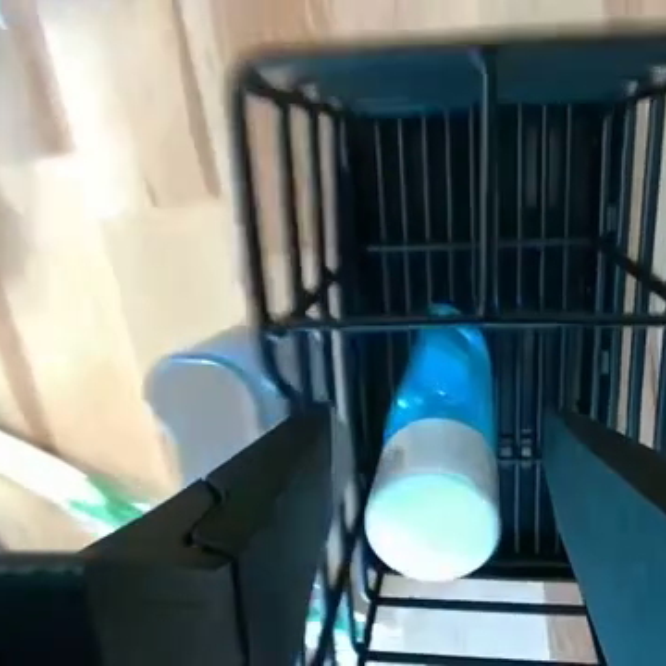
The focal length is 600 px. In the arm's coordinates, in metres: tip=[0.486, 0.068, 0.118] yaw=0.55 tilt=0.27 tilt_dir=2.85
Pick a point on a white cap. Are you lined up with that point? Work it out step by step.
White cap: pixel (431, 504)
Where the gripper would land: (438, 442)
Offset right in the picture ≈ 0.000 m
Offset up in the picture ≈ -0.007 m
Picture right, in the arm's axes = (cos(yaw), sin(yaw)) = (cos(0.55), sin(0.55)) = (0.853, 0.523)
Picture up, in the arm's axes = (-sin(yaw), cos(yaw)) = (-0.523, 0.853)
Move = offset right × picture right + offset up × picture up = 0.000 × (0.853, 0.523) + (-0.007) × (-0.523, 0.853) = (0.004, -0.006) m
Goal = tip + move = (0.486, 0.068) + (0.004, -0.006) = (0.490, 0.062) m
Length of the move = √(0.004² + (-0.006)²) = 0.007 m
Lined up (within 0.02 m)? 0.007 < 0.02, so yes
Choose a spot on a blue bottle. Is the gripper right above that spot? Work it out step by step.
Blue bottle: pixel (439, 385)
Where the gripper would land: (438, 442)
Offset right in the picture ≈ -0.001 m
Offset up in the picture ≈ 0.006 m
Picture right, in the arm's axes = (cos(yaw), sin(yaw)) = (cos(0.55), sin(0.55)) = (0.853, 0.523)
Picture up, in the arm's axes = (-sin(yaw), cos(yaw)) = (-0.523, 0.853)
Move = offset right × picture right + offset up × picture up = -0.001 × (0.853, 0.523) + 0.006 × (-0.523, 0.853) = (-0.004, 0.005) m
Goal = tip + move = (0.486, 0.068) + (-0.004, 0.005) = (0.482, 0.073) m
Length of the move = √((-0.004)² + 0.005²) = 0.006 m
Lined up (within 0.02 m)? 0.006 < 0.02, so yes
